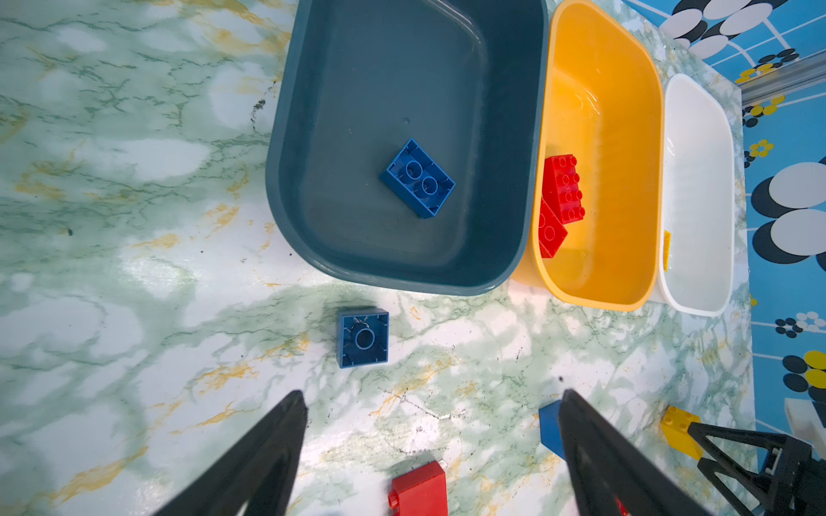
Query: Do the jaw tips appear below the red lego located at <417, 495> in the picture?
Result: No
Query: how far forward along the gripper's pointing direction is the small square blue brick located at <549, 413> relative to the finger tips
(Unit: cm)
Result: 11.7 cm
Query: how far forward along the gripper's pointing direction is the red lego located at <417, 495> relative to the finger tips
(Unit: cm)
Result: 4.9 cm
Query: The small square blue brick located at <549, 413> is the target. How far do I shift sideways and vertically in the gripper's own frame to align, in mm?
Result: Right by 117 mm, down by 178 mm
